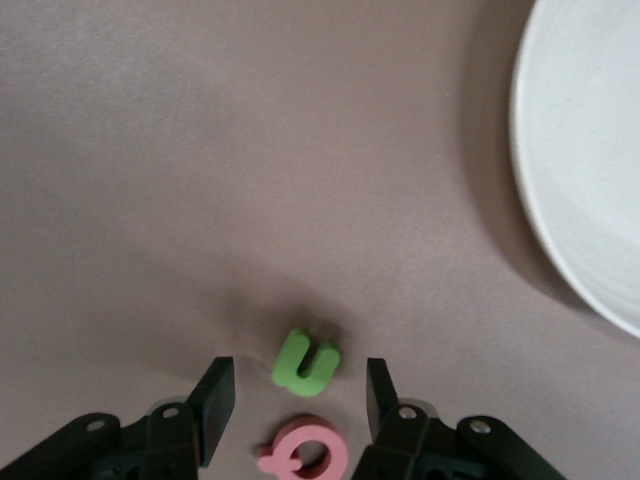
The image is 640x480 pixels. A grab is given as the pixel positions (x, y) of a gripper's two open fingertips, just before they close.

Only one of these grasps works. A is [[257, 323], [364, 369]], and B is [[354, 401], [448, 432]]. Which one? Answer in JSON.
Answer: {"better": "A", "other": "misses"}

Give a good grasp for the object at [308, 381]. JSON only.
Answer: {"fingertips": [[255, 340], [352, 382]]}

